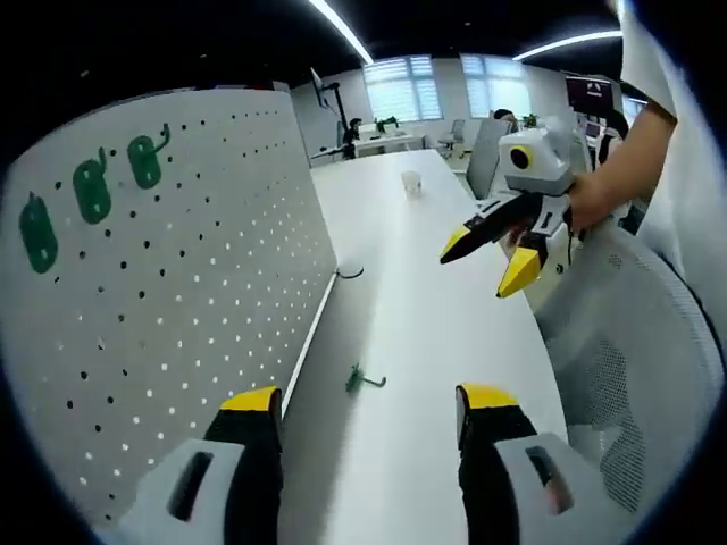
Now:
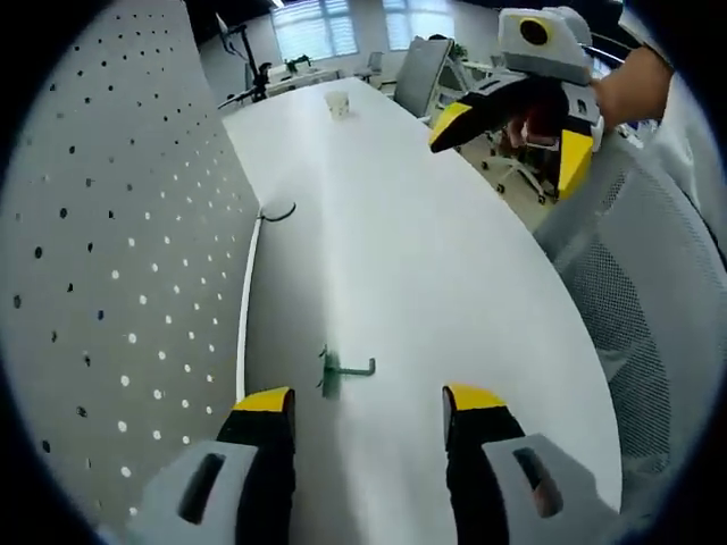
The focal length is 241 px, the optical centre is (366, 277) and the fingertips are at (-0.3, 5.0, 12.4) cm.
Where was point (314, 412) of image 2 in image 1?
[336, 405]
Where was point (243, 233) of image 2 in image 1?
[320, 282]
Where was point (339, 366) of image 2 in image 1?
[363, 376]
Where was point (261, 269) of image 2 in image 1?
[328, 314]
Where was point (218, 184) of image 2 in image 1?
[303, 238]
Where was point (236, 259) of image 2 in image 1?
[310, 301]
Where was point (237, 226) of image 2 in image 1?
[316, 275]
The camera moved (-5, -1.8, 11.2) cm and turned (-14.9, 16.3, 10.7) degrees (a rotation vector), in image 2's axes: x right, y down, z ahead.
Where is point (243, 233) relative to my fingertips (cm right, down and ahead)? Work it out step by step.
Match in image 1: (320, 282)
Lens distortion: small
Without the rotation = (320, 282) rotated by (14.9, -16.3, -10.7) degrees = (236, 232)
Shift in x = 236 - 243 = -7 px, too small to triangulate
Estimated depth ≈ 27.0 cm
Right of the camera ≈ -15.4 cm
Down from the camera ≈ -5.5 cm
From the fingertips = (right, down, depth) - fingertips = (-15.4, -5.5, 27.0) - (-0.3, 5.0, 12.4) = (-15.1, -10.5, 14.6) cm
If I closed now, would that point be between the fingertips? no
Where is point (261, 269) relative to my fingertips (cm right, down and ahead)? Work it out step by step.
Match in image 1: (328, 314)
Lens distortion: too large to triangulate
Estimated depth ≈ 27.0 cm
Right of the camera ≈ -12.6 cm
Down from the camera ≈ -0.9 cm
From the fingertips = (right, down, depth) - fingertips = (-12.6, -0.9, 27.0) - (-0.3, 5.0, 12.4) = (-12.3, -5.9, 14.6) cm
If I closed now, would that point be between the fingertips? no
